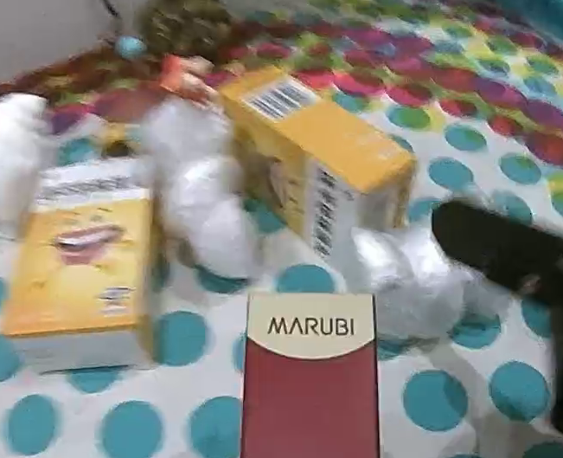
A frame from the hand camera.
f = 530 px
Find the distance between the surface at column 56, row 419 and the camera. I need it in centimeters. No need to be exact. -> From where the picture was taken, the surface at column 56, row 419 is about 17 cm away.
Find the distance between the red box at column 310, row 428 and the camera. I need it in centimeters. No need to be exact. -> From where the picture was taken, the red box at column 310, row 428 is about 10 cm away.
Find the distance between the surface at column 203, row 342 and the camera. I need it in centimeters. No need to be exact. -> From where the picture was taken, the surface at column 203, row 342 is about 20 cm away.
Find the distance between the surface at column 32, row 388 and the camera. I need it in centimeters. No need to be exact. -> From where the picture was taken, the surface at column 32, row 388 is about 18 cm away.
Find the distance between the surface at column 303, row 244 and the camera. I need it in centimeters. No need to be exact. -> From where the picture was taken, the surface at column 303, row 244 is about 23 cm away.
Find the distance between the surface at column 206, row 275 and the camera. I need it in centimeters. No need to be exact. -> From where the picture was taken, the surface at column 206, row 275 is about 22 cm away.
